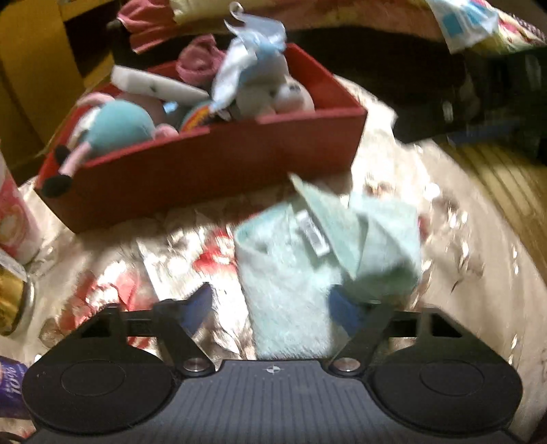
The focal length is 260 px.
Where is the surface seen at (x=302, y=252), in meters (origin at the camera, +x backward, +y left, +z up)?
(-0.174, -0.019, -0.014)

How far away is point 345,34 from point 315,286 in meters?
0.51

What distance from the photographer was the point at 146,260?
0.605 feet

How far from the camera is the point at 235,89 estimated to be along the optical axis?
0.506 feet

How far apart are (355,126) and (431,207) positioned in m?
0.11

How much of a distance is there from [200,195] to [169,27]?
365mm

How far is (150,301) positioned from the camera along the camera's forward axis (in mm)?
167

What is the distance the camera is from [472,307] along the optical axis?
16.2cm

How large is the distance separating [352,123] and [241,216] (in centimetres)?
11.7

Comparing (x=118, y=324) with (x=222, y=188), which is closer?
(x=118, y=324)

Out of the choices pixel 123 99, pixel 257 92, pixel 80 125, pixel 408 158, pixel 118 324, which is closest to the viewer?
pixel 118 324

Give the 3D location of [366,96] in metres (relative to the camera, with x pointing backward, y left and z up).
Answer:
(-0.317, -0.135, 0.196)

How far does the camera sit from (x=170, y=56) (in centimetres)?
36.2

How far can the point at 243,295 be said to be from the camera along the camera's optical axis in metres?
0.17

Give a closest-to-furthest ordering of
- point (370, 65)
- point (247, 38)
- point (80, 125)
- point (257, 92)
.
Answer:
1. point (247, 38)
2. point (80, 125)
3. point (257, 92)
4. point (370, 65)

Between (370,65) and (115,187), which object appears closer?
(115,187)

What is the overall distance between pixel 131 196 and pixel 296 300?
0.499 feet

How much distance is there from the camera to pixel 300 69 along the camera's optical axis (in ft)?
0.85

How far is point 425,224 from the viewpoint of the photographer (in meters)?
0.20

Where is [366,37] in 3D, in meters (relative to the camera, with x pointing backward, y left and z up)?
(-0.400, -0.197, 0.411)

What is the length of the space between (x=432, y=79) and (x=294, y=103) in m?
0.57

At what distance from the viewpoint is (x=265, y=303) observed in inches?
6.33

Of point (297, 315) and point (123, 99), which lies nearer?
point (297, 315)
